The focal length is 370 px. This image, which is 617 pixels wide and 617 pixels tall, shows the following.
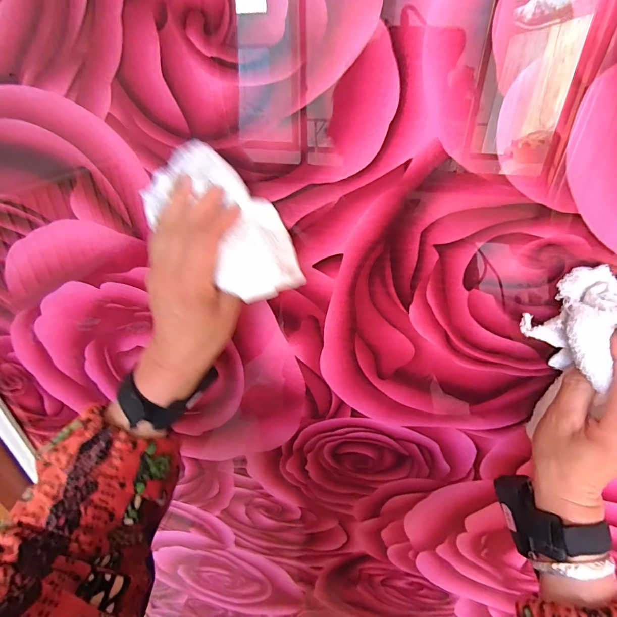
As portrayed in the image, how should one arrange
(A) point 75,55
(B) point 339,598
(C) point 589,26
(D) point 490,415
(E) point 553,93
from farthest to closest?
(B) point 339,598 > (D) point 490,415 > (A) point 75,55 > (E) point 553,93 > (C) point 589,26

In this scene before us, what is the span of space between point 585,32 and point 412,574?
2.370 feet

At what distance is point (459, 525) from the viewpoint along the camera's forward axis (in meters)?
0.515

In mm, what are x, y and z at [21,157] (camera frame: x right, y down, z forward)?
(-281, -147, 358)

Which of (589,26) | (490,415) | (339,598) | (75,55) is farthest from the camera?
(339,598)

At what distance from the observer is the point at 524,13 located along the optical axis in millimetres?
216

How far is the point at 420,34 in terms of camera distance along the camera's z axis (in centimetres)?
23.1

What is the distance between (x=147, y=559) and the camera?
1.182 feet

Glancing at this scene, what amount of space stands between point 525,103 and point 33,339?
22.67 inches

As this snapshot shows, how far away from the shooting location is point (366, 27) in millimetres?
235

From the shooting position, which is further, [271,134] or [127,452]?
[127,452]

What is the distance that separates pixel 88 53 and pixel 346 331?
0.309m

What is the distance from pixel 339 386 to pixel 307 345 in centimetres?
6.5

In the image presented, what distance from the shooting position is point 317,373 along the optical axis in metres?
0.410

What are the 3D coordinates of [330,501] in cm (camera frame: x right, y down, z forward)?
(3.4, 29.1, 55.0)

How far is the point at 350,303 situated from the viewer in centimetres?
35.1

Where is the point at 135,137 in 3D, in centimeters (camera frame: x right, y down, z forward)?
(-14.8, -14.6, 31.2)

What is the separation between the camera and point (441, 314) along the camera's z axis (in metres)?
0.339

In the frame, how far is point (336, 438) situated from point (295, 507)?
18.5 cm

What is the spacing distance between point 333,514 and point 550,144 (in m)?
0.554

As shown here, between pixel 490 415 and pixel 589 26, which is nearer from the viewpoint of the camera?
pixel 589 26

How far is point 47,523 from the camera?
0.300 meters
